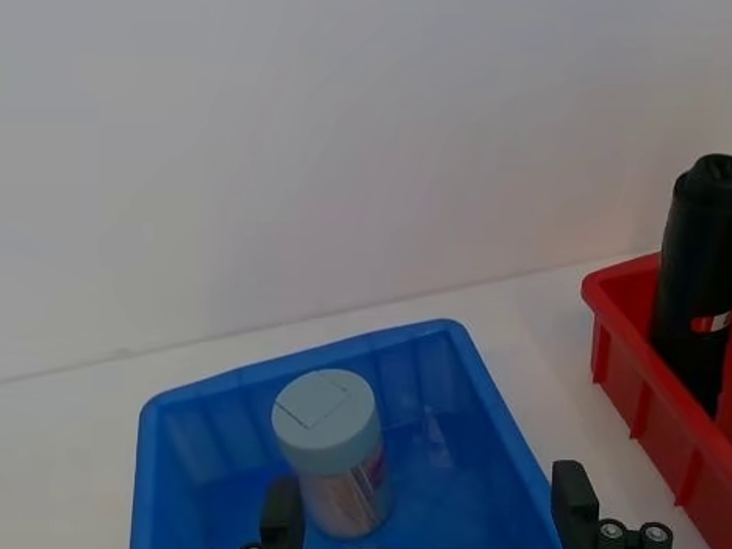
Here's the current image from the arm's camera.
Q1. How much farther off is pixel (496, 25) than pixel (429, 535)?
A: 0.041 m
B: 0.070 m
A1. B

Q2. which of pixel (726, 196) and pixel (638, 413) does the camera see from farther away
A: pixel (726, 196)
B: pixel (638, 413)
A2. B

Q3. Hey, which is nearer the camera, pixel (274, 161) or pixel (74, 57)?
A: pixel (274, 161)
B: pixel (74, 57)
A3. B

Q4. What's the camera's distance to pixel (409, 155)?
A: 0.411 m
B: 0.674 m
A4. A

